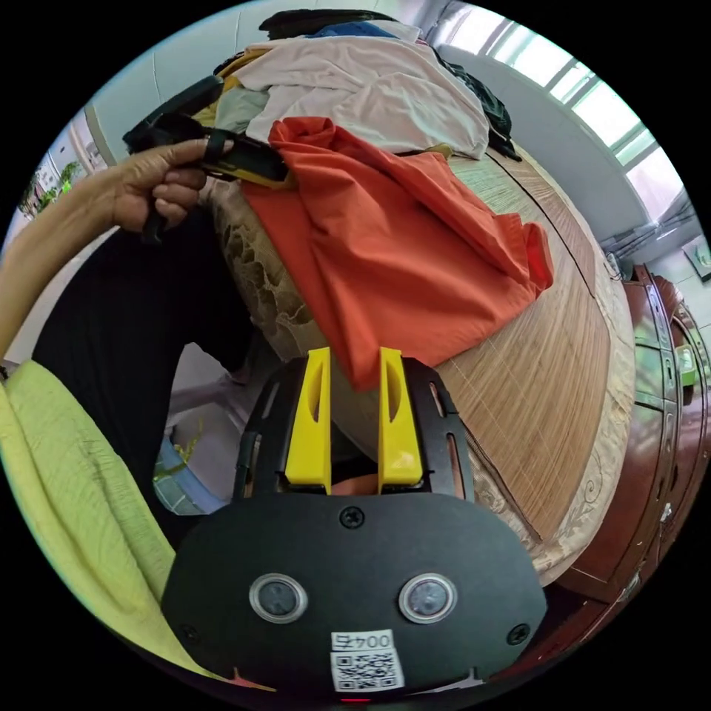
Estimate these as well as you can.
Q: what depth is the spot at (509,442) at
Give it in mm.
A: about 226 millimetres
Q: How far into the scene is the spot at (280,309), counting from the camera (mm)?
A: about 228 millimetres
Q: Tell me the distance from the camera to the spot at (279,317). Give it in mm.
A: about 235 millimetres
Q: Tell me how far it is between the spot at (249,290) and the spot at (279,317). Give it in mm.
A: about 71 millimetres
